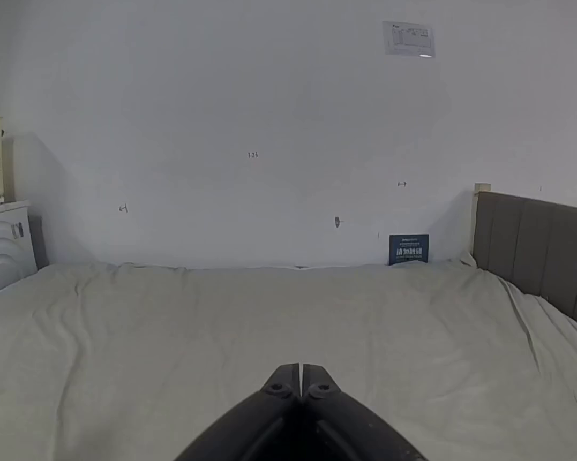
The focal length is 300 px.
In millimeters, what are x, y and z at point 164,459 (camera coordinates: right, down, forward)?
(-182, 321, 329)

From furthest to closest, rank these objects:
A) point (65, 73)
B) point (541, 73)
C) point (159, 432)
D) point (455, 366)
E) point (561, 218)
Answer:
point (65, 73)
point (541, 73)
point (561, 218)
point (455, 366)
point (159, 432)

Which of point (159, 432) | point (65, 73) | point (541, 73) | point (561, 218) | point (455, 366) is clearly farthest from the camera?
point (65, 73)

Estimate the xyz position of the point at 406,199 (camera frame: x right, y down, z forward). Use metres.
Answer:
(0.486, -0.130, 1.185)

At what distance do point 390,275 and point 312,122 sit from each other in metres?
0.662

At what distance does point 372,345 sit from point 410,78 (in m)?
1.055

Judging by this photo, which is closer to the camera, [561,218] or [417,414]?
[417,414]

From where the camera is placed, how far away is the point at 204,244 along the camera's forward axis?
4.222 feet

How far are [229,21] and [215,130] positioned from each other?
0.499m

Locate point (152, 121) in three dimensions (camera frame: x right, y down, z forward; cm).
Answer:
(-60.5, -48.1, 121.2)

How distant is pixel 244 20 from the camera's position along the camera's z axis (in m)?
1.099

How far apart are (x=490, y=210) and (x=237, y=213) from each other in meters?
0.995

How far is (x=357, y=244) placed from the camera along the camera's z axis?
4.047ft

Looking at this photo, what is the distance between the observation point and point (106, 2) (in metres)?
1.104

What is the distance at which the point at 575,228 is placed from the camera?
0.510m

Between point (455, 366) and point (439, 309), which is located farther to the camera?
point (439, 309)

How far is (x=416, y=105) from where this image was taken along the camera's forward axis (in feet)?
3.642

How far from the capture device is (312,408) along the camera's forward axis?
0.077 metres

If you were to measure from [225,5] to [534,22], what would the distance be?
1519 mm

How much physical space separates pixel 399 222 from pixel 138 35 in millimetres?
1473

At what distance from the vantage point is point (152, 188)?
1265 millimetres

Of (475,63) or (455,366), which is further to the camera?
(475,63)

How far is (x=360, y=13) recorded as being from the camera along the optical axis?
1.053 m
